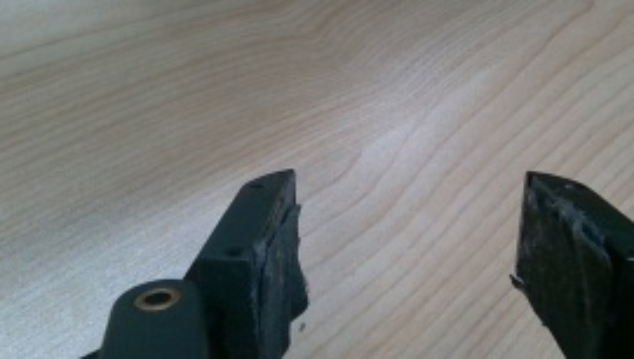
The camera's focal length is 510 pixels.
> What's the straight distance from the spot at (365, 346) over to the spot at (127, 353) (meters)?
0.095
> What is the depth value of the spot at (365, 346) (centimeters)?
14.5
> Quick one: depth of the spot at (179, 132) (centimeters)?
16.2
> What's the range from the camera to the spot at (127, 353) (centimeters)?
6.2
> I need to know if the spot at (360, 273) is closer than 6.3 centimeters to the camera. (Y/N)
N
